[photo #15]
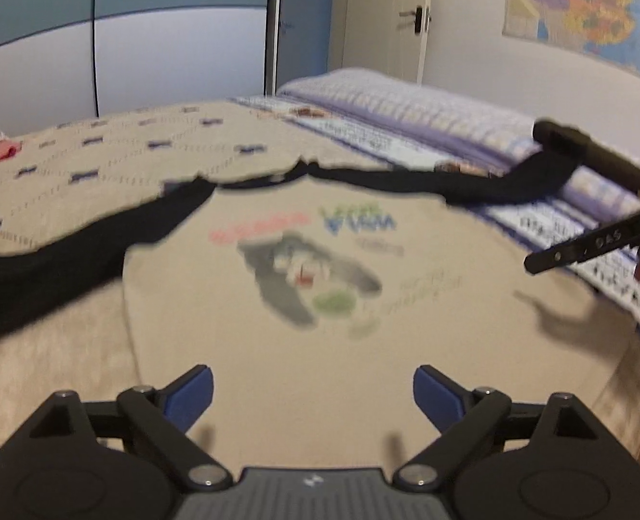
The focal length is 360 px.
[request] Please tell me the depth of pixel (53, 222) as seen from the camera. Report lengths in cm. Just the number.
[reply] 35.9
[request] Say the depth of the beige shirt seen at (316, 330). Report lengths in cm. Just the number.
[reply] 23.8
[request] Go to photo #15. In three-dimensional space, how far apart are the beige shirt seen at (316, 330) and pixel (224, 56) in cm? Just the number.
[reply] 175.1
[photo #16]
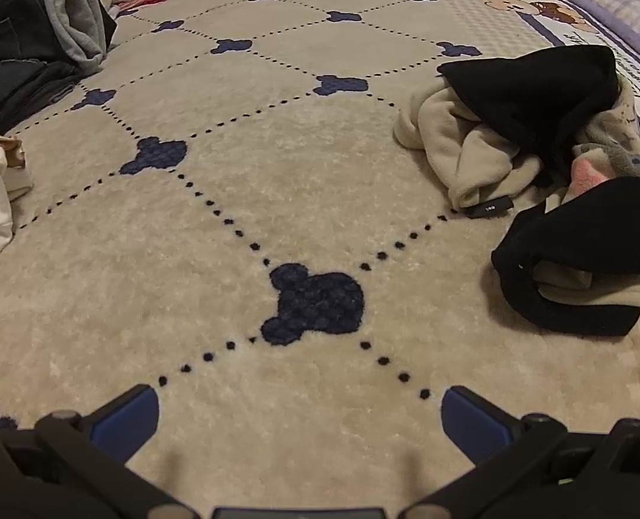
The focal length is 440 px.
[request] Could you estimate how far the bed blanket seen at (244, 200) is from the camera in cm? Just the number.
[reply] 30.9
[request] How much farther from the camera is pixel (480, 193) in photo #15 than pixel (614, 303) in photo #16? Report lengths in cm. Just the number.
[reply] 25.1
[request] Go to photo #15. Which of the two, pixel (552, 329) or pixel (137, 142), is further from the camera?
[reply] pixel (137, 142)
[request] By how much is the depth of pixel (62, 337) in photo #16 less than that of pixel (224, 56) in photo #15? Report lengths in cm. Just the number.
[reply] 131.3
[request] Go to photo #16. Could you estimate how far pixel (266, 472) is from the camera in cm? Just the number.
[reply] 18.0
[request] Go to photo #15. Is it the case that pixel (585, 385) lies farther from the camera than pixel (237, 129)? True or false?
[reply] false
